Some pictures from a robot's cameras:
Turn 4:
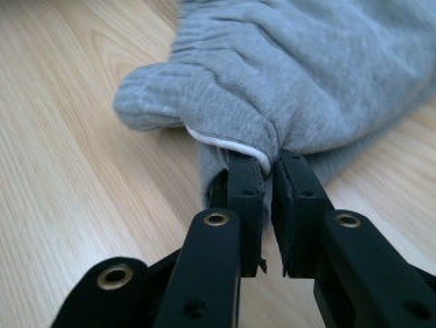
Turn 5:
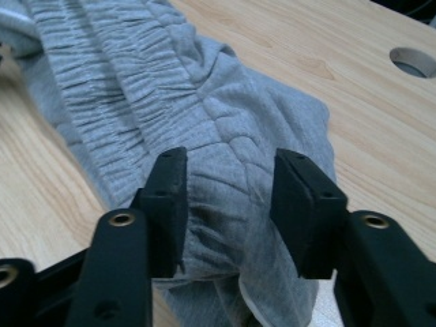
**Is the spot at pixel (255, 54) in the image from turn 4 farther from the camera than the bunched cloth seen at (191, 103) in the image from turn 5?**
Nope.

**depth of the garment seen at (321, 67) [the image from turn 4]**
Roughly 140 mm.

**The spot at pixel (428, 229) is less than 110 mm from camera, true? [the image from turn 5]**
Nope.

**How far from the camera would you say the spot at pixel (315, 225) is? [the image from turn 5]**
Roughly 77 mm.

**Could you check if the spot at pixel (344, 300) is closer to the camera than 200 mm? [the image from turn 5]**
Yep.

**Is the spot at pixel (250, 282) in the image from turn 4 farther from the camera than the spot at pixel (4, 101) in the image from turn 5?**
Nope.

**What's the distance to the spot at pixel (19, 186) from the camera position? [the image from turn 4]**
Roughly 154 mm.

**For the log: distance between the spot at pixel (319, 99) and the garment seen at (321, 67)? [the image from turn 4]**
Roughly 19 mm.

